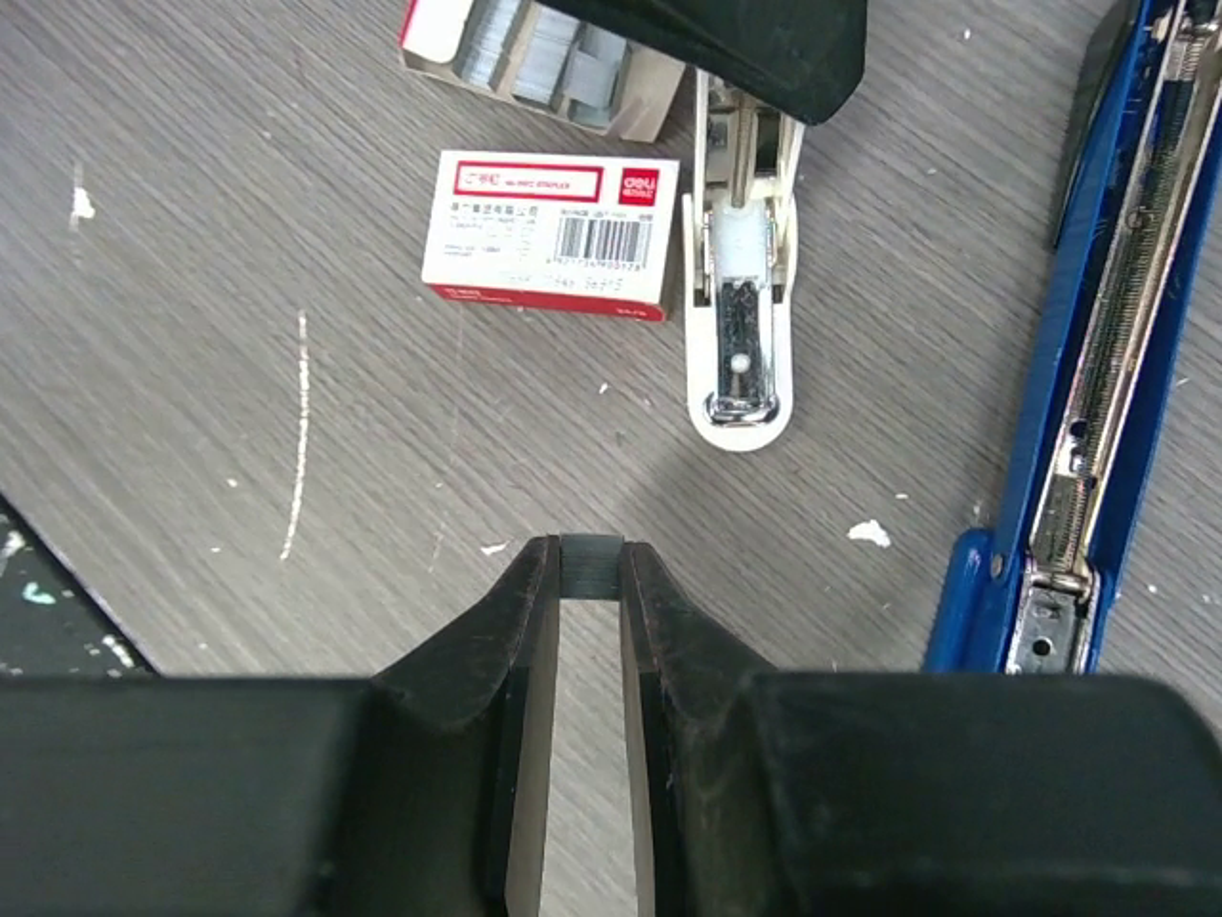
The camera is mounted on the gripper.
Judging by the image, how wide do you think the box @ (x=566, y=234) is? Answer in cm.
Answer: 4.0 centimeters
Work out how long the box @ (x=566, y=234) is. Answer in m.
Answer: 0.068 meters
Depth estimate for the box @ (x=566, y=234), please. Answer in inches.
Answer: 7.8 inches
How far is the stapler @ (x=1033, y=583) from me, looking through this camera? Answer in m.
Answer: 0.166 meters
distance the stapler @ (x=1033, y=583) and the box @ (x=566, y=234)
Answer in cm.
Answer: 14.1 centimeters
